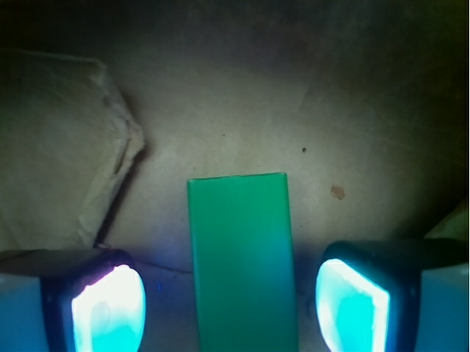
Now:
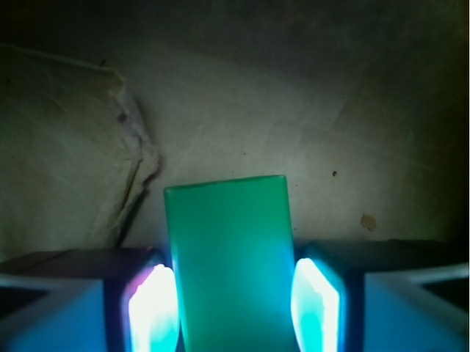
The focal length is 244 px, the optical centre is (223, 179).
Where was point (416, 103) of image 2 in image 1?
[373, 85]
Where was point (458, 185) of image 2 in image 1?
[424, 157]
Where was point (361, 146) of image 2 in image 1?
[327, 125]
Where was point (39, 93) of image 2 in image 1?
[46, 90]
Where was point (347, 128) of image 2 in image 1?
[313, 110]
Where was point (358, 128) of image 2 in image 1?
[323, 110]
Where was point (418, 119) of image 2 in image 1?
[377, 99]
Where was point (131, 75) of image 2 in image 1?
[123, 73]
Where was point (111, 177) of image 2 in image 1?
[108, 157]
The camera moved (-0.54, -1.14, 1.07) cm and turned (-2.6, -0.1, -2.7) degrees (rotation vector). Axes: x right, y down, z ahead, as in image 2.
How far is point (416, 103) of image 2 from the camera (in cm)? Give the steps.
Same point in image 1: (373, 85)
Lens distortion: too large to triangulate
Depth: about 7.3 cm
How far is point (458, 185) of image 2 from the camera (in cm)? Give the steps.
Same point in image 1: (424, 157)
Lens distortion: too large to triangulate
Depth: about 8.2 cm
